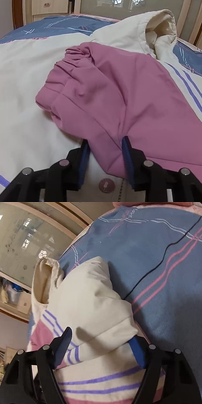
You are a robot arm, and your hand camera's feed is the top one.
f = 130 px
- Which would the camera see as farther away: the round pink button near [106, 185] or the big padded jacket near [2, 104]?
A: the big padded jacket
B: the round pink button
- A: the big padded jacket
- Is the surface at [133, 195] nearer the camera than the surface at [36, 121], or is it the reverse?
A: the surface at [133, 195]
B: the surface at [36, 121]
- A: the surface at [133, 195]
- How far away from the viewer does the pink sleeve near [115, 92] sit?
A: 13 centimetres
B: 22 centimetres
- A: 13 centimetres
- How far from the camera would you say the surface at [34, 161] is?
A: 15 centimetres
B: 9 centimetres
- B: 9 centimetres
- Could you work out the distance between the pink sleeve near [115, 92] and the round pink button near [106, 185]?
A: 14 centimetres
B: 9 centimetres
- B: 9 centimetres
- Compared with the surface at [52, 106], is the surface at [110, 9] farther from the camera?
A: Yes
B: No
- A: Yes
